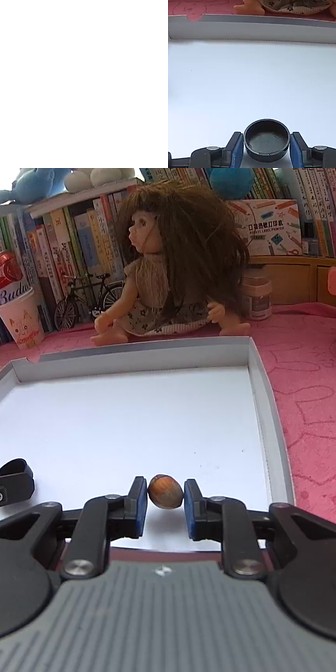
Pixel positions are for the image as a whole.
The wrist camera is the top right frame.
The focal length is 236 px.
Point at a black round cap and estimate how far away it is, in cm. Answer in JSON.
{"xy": [266, 144], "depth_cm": 16.9}
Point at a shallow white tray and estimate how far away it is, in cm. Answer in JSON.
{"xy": [270, 26], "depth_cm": 30.5}
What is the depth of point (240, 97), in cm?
22.5
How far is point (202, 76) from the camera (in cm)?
24.2
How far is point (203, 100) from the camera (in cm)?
21.4
